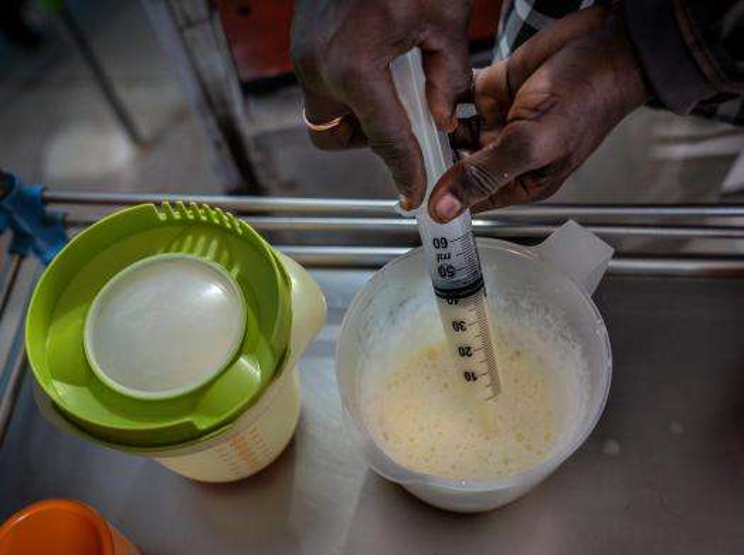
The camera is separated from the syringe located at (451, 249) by twenty-four inches.
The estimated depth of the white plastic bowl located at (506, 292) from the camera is twenty-seven inches.
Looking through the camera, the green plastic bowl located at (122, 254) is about twenty-five inches away.
